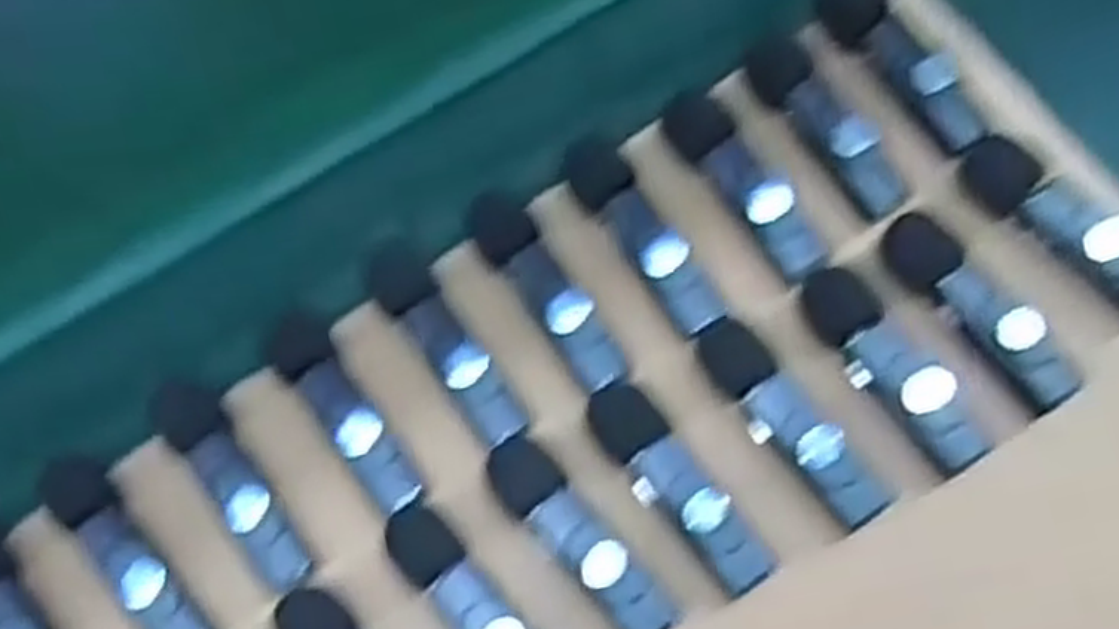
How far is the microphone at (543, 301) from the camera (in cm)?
32.0
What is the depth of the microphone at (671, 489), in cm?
30.5
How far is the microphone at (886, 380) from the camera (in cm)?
30.7
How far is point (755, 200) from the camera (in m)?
0.321
